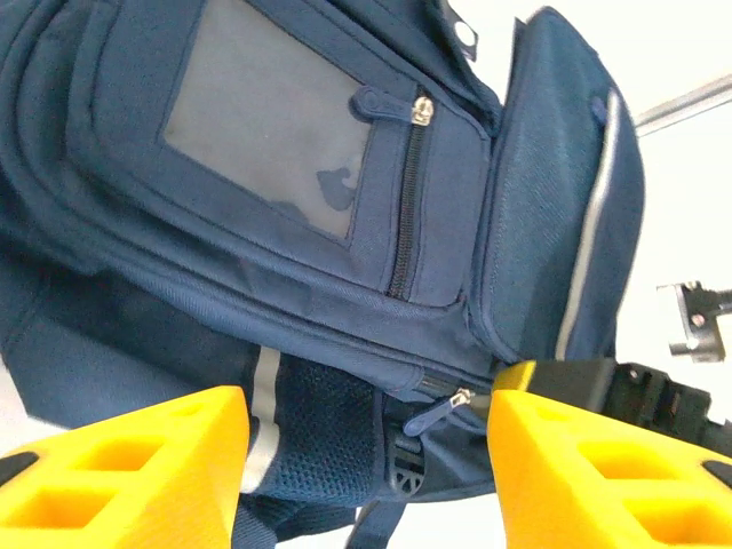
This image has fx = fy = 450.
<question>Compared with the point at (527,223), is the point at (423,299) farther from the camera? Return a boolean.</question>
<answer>False</answer>
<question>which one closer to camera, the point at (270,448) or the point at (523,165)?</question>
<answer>The point at (270,448).</answer>
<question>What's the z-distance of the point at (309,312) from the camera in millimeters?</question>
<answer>177 mm.</answer>
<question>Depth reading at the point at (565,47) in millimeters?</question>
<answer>291 mm.</answer>
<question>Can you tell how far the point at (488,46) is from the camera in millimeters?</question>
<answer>257 mm.</answer>
